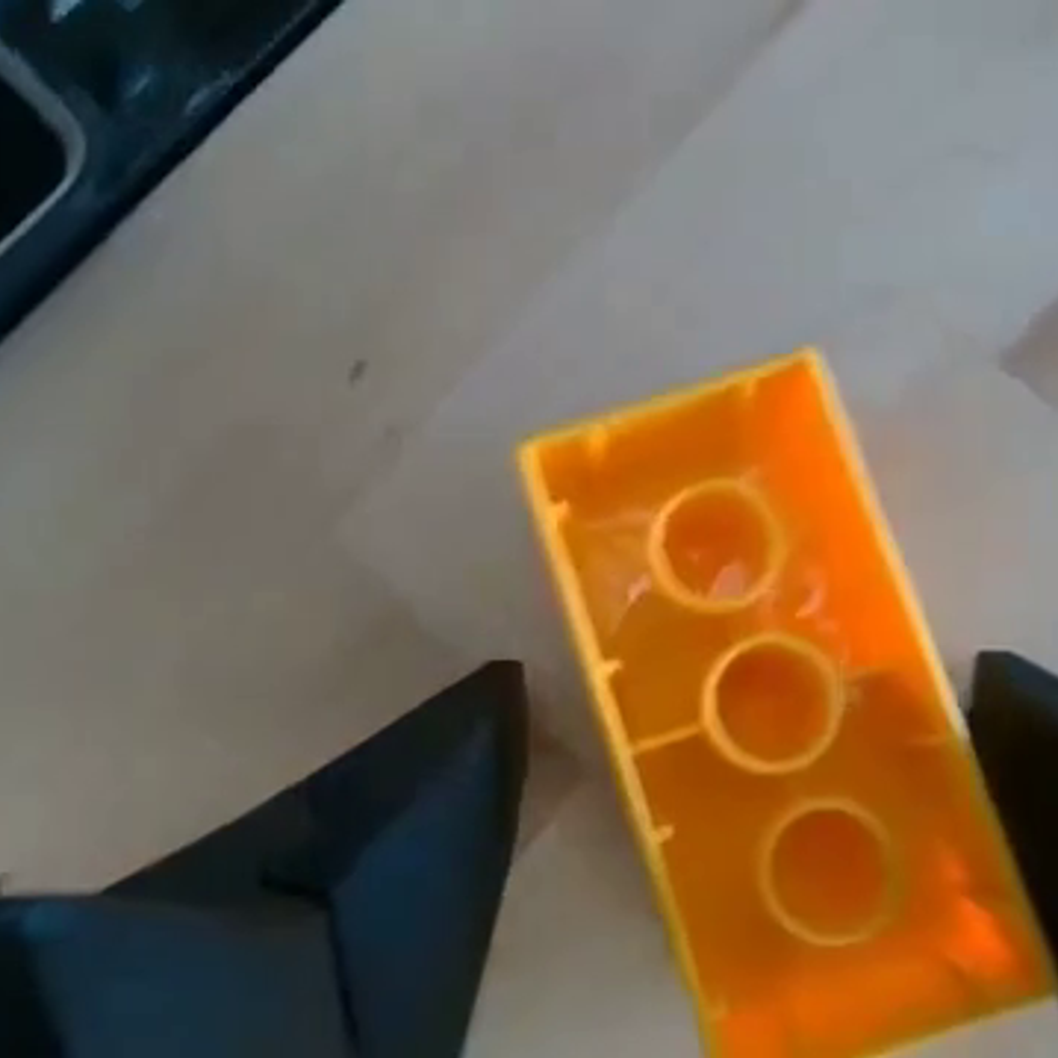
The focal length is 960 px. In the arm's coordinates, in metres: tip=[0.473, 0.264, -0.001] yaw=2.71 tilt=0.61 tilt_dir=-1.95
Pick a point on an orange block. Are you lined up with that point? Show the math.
Orange block: pixel (785, 723)
Where the gripper would land if lowered straight down: (762, 695)
Gap right in the picture: about 0.001 m
Gap up in the picture: about -0.004 m
Picture right, in the arm's axes = (cos(yaw), sin(yaw)) = (cos(2.71), sin(2.71)) = (-0.908, 0.418)
Picture up, in the arm's axes = (-sin(yaw), cos(yaw)) = (-0.418, -0.908)
Move = gap right * picture right + gap up * picture up = 0.001 * (-0.908, 0.418) + (-0.004) * (-0.418, -0.908) = (0.001, 0.004) m
Goal = tip + move = (0.473, 0.264) + (0.001, 0.004) = (0.474, 0.268) m
Distance to move = sqrt(0.001^2 + 0.004^2) = 0.004 m
Lined up (within 0.02 m)? 0.004 < 0.02, so yes
